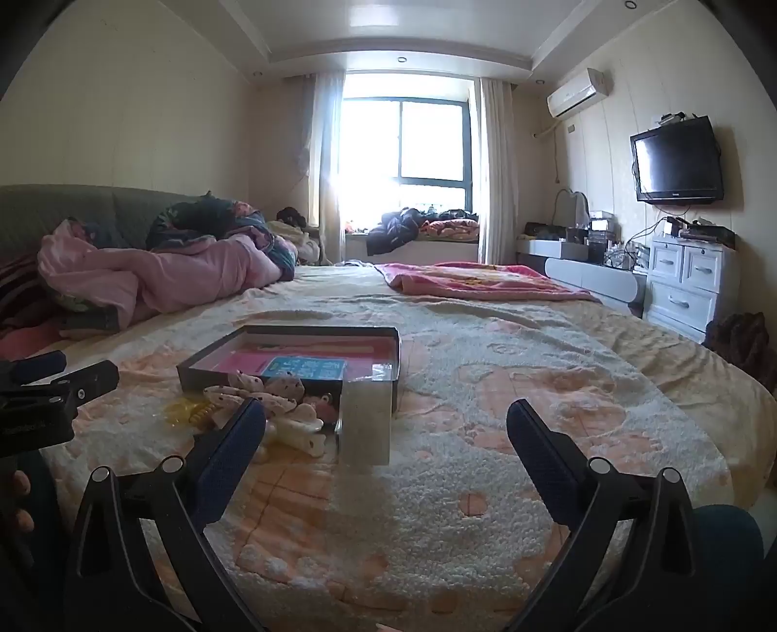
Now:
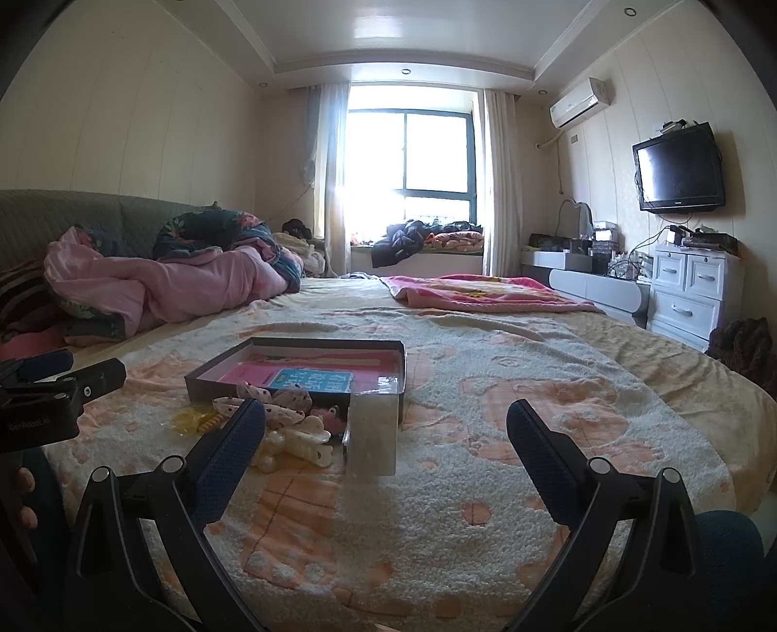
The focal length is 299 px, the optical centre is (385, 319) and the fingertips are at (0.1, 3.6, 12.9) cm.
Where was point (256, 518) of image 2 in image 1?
[248, 510]
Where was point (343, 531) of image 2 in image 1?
[336, 523]
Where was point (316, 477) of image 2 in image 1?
[309, 467]
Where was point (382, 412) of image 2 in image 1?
[376, 400]
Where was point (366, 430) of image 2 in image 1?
[359, 419]
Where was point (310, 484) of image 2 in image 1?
[303, 475]
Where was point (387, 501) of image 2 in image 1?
[381, 492]
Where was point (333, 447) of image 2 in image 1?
[326, 436]
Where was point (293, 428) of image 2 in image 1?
[285, 417]
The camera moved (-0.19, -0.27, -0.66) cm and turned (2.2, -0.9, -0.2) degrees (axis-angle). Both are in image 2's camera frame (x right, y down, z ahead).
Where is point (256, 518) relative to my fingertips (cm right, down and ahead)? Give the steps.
Match in image 1: (248, 510)
Lens distortion: too large to triangulate
Depth ≈ 17.6 cm
Right of the camera ≈ -9.9 cm
Down from the camera ≈ 15.3 cm
From the fingertips = (right, down, depth) − fingertips = (-9.9, 15.3, 17.6) − (0.1, 3.6, 12.9) = (-10.0, 11.7, 4.7) cm
Between the fingers? no
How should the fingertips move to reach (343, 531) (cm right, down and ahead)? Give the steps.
Match in image 1: (336, 523)
Lens distortion: too large to triangulate
Depth ≈ 17.5 cm
Right of the camera ≈ -3.0 cm
Down from the camera ≈ 15.3 cm
From the fingertips = (right, down, depth) − fingertips = (-3.0, 15.3, 17.5) − (0.1, 3.6, 12.9) = (-3.1, 11.7, 4.6) cm
Between the fingers? no
